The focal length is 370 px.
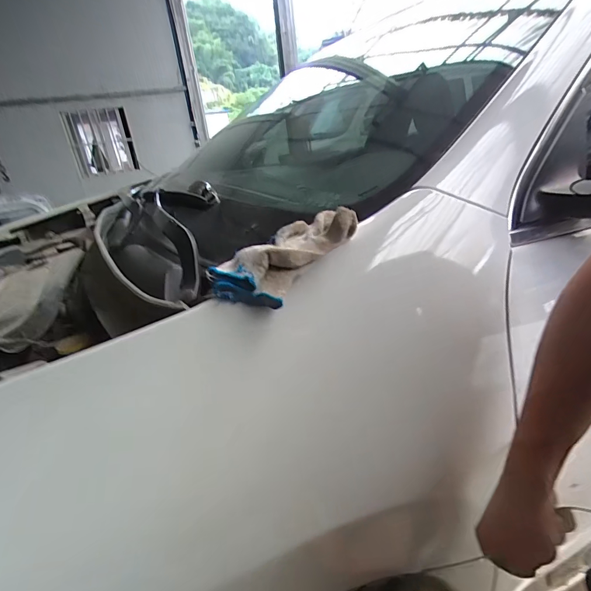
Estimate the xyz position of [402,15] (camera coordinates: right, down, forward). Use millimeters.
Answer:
(319, -834, 1101)

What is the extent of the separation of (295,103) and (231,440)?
1.465 metres

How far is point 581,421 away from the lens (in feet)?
1.112

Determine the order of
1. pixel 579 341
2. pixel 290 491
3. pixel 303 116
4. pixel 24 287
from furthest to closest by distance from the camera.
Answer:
1. pixel 303 116
2. pixel 24 287
3. pixel 290 491
4. pixel 579 341

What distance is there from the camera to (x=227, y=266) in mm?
393

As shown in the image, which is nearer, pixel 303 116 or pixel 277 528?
pixel 277 528

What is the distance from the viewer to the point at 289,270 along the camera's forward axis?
0.370 meters

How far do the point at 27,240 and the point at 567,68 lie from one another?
1790 mm

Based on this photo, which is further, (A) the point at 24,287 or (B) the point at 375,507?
(A) the point at 24,287

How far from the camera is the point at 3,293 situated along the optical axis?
103.6cm

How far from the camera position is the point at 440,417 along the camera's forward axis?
442 millimetres

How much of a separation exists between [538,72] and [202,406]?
0.643 meters

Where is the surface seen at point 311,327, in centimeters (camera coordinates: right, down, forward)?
(1.8, 3.6, 41.3)

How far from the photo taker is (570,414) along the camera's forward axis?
0.343 m

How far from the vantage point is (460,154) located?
473 millimetres

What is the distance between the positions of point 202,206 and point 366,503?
2.011 ft

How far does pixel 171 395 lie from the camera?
1.216ft

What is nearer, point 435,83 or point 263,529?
point 263,529

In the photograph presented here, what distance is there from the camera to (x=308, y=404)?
41.1 centimetres

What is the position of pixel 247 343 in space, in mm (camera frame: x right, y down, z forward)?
(-50, 50, 387)

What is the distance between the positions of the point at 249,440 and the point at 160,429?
9.0 cm

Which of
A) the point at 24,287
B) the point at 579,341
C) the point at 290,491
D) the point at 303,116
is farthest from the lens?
the point at 303,116

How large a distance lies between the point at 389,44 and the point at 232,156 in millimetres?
896
